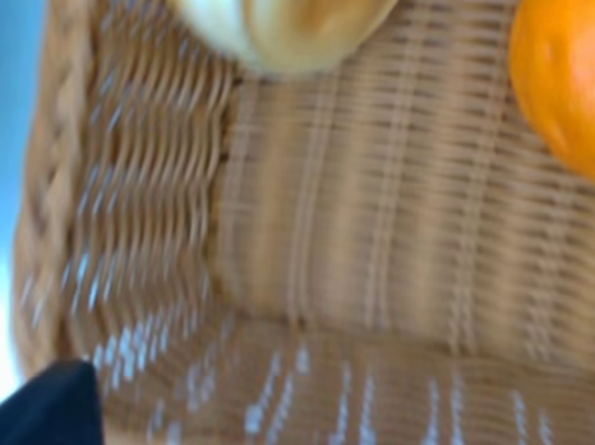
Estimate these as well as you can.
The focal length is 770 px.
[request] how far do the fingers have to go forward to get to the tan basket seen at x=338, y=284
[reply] about 12.2 centimetres
